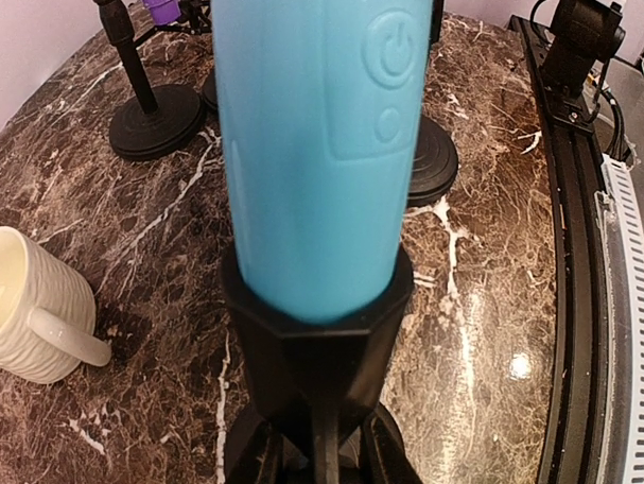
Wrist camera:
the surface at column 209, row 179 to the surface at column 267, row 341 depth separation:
24.6 centimetres
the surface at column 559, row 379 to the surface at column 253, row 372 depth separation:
15.0 centimetres
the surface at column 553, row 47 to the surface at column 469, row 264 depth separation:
8.3 centimetres
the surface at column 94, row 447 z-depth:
19.6 centimetres
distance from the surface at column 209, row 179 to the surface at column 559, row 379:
33.4 centimetres
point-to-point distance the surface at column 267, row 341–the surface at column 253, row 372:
1.3 centimetres
